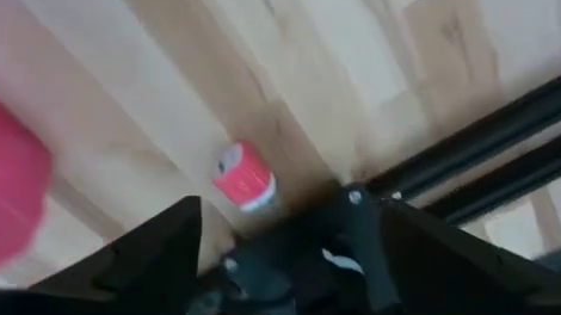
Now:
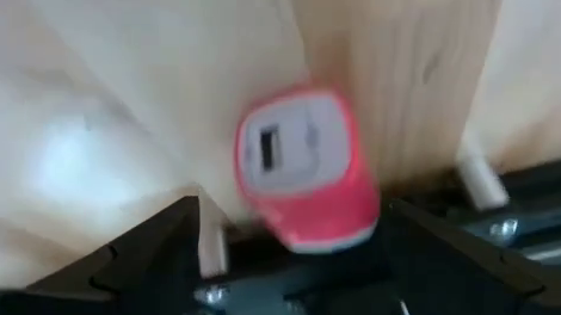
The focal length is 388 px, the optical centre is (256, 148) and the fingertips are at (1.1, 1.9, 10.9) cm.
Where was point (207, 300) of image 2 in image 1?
[225, 271]
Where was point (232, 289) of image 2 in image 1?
[237, 258]
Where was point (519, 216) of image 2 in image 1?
[361, 189]
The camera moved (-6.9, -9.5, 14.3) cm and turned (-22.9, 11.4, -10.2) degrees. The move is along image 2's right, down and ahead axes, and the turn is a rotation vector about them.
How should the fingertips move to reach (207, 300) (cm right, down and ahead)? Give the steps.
In image 1: (225, 271)
Lens distortion: small
Without the rotation = (225, 271) rotated by (22.9, -11.4, 10.2) degrees = (140, 99)
Parallax in y = 99 - 300 = -201 px
Pixels from centre = 99 - 148 = -49 px
Depth = (focal length * move down - pixels from centre * move ahead) / parallax = (388 * (-9.5) - (-49) * 14.3) / (-201) = (-3686 - (-700.7)) / (-201) = -2985.3 / (-201) = 14.9 cm
Right of the camera = (x - centre x) * depth / focal length = (207 - 256) * 14.9 / 388 = -1.9 cm
Down from the camera = (y - centre y) * depth / focal length = (300 - 148) * 14.9 / 388 = 5.8 cm
Offset = (right, down, depth) - fingertips = (-1.9, 5.8, 14.9) - (1.1, 1.9, 10.9) = (-3.0, 3.9, 4.0) cm
Between the fingers? no
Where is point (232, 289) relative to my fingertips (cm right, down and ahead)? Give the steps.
In image 1: (237, 258)
Lens distortion: small
Without the rotation = (237, 258) rotated by (22.9, -11.4, 10.2) degrees = (153, 89)
Parallax in y = 89 - 289 = -200 px
Pixels from centre = 89 - 148 = -59 px
Depth = (focal length * move down - pixels from centre * move ahead) / parallax = (388 * (-9.5) - (-59) * 14.3) / (-200) = (-3686 - (-843.7)) / (-200) = -2842.3 / (-200) = 14.2 cm
Right of the camera = (x - centre x) * depth / focal length = (232 - 256) * 14.2 / 388 = -0.9 cm
Down from the camera = (y - centre y) * depth / focal length = (289 - 148) * 14.2 / 388 = 5.2 cm
Offset = (right, down, depth) - fingertips = (-0.9, 5.2, 14.2) - (1.1, 1.9, 10.9) = (-2.0, 3.3, 3.3) cm
Between the fingers? no
